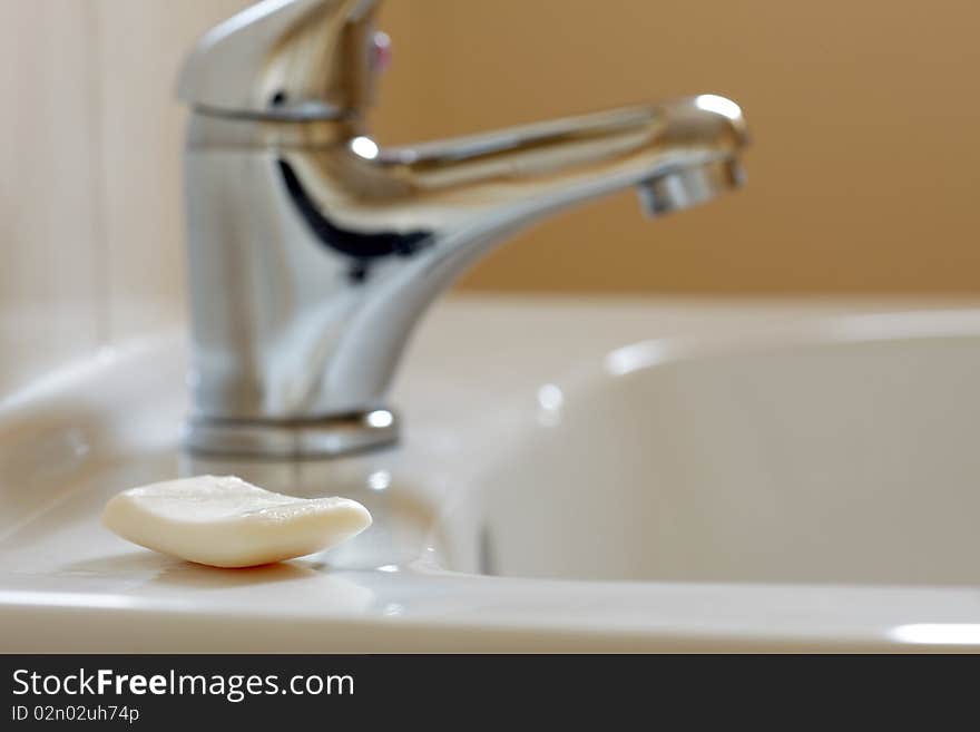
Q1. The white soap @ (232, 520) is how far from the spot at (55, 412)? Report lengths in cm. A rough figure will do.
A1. 14 cm

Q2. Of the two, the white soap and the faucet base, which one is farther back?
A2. the faucet base

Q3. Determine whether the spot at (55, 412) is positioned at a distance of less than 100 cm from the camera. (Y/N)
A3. Y

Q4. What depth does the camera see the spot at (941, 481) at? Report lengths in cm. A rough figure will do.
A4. 70 cm

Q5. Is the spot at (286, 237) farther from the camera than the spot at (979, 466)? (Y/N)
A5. N

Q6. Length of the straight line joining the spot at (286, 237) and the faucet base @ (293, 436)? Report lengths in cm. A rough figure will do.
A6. 5 cm

